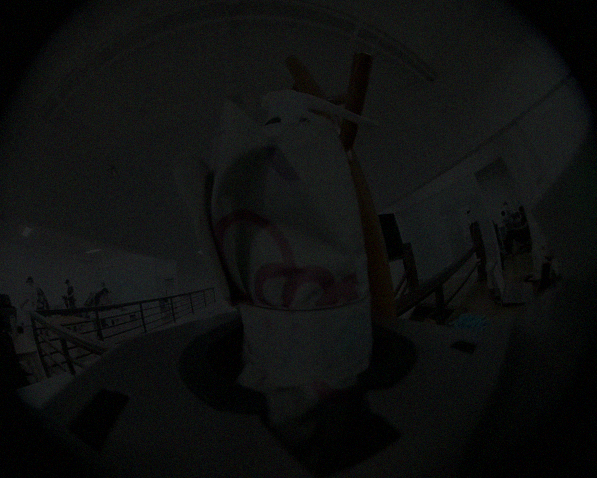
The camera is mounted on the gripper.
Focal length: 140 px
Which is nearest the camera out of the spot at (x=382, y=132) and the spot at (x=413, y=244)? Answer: The spot at (x=382, y=132)
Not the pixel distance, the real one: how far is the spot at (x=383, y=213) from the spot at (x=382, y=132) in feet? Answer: ~8.0 feet
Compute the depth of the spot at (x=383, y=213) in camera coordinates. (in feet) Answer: ~13.4 feet
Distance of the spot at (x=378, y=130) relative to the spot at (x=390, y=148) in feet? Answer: ~1.8 feet
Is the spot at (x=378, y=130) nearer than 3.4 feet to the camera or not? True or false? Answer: False
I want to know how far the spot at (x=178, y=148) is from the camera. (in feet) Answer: ~5.9 feet
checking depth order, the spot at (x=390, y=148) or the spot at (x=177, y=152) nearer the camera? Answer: The spot at (x=177, y=152)
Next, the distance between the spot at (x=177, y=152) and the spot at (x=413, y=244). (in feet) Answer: ~21.9 feet
